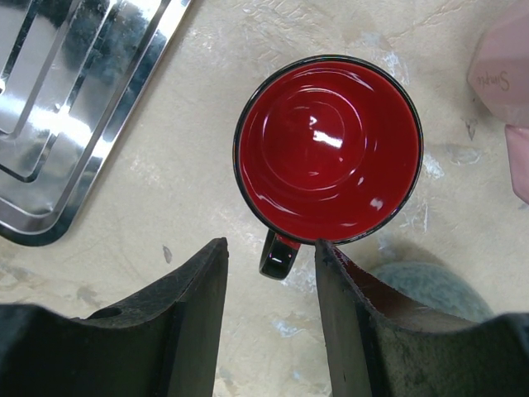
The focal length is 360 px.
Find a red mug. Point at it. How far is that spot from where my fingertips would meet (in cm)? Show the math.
Where the fingertips would meet: pixel (269, 267), depth ≈ 14.8 cm
Red mug: pixel (331, 149), depth ≈ 22.1 cm
Forward = object depth - fingertip depth = 22.1 - 14.8 = 7.3 cm
Right of the fingertips ≈ 3.7 cm
Down from the fingertips ≈ -5.9 cm
Straight-line distance = √(forward² + right² + down²) = √(7.3² + 3.7² + (-5.9)²) = 10.1 cm
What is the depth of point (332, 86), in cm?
19.0
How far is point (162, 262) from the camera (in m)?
0.277
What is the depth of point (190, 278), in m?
0.098
